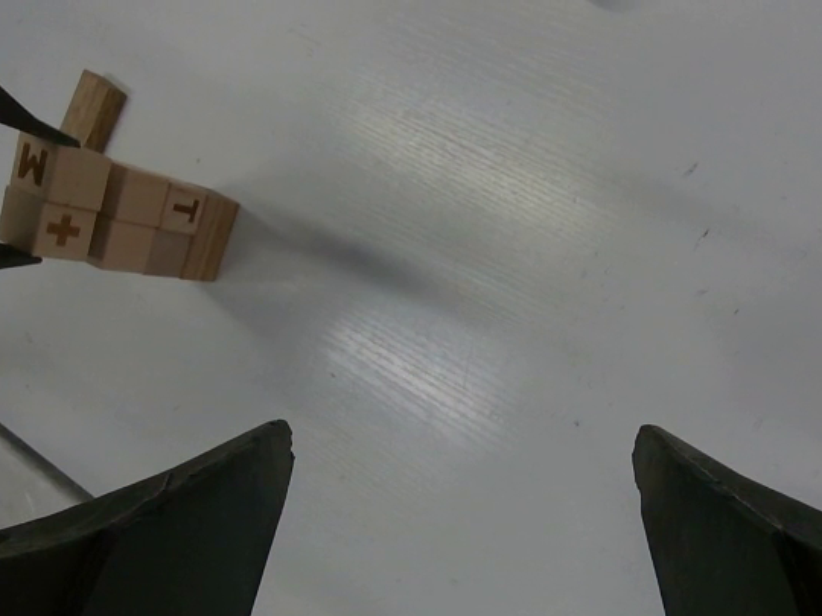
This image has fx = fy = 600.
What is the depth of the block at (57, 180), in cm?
29.5
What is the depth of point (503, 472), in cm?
35.9
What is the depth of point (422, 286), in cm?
36.9
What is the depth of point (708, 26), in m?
0.306
